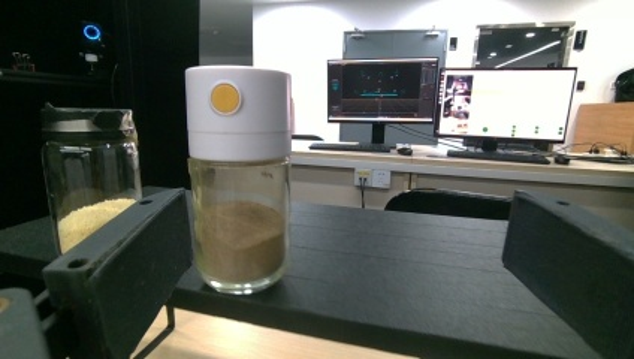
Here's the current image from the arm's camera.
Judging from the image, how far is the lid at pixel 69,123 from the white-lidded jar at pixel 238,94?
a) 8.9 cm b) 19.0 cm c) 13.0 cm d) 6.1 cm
c
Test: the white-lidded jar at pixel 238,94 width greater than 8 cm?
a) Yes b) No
b
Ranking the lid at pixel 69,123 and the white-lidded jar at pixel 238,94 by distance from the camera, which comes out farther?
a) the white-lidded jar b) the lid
b
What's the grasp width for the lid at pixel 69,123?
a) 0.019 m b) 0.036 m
a
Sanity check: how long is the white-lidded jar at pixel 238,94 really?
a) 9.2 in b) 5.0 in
b
